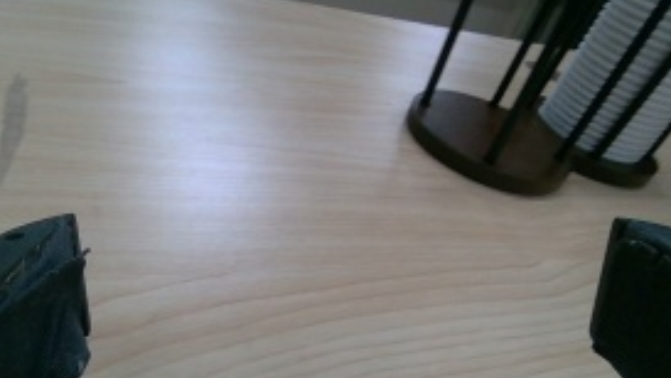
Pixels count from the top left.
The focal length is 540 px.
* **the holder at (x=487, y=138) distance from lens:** 0.35m.
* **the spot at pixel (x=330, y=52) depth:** 0.42m.
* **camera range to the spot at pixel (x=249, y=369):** 0.17m.
